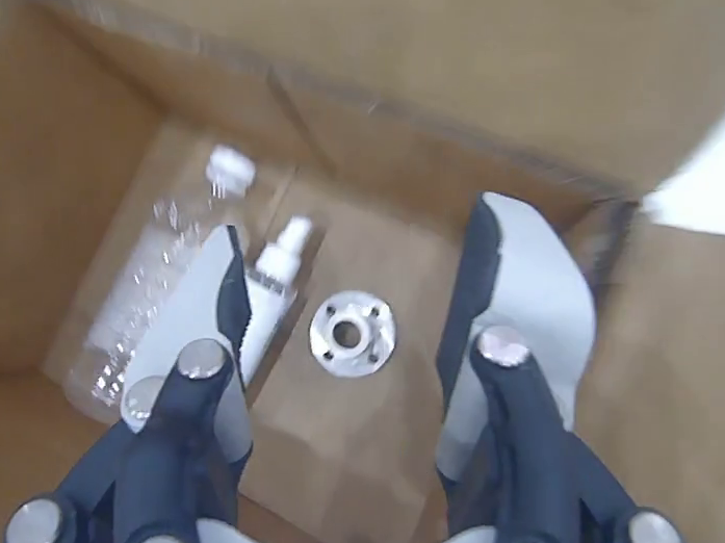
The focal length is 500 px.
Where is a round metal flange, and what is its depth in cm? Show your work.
Pixel: (356, 324)
Edges: (352, 290), (352, 377)
Size in the image = 377 - 290 = 87 px
Physical size: about 5.7 cm
Distance = focal length * physical size / size in the image = 500 * 5.7 / 87 = 32.8 cm
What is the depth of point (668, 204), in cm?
31.5
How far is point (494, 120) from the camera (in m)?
0.17
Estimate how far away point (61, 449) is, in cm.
28.7
